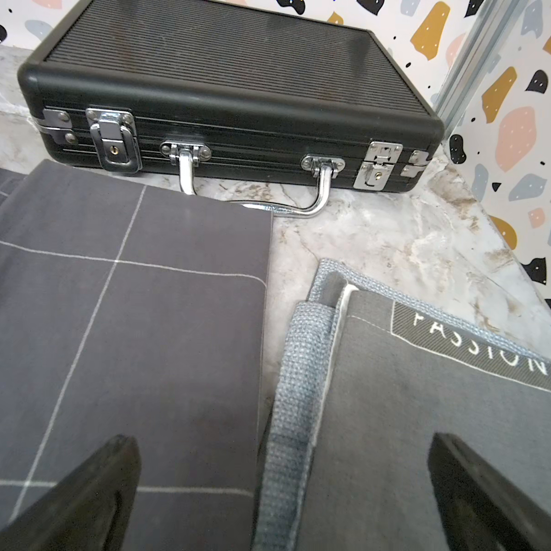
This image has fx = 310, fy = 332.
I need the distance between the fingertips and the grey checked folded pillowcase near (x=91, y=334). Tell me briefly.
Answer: Approximately 10.1 centimetres.
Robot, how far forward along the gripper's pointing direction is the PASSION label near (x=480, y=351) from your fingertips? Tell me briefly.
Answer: About 8.9 centimetres along the axis.
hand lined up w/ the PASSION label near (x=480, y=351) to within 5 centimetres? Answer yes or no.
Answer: no
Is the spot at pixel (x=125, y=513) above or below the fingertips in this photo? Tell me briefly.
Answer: In the photo, the spot at pixel (x=125, y=513) is below the fingertips.
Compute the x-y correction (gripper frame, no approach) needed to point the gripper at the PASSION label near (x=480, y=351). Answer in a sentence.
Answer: Shift 11.8 centimetres right and 3.6 centimetres down.
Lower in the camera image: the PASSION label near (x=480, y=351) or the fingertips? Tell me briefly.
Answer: The fingertips are lower in the camera image.
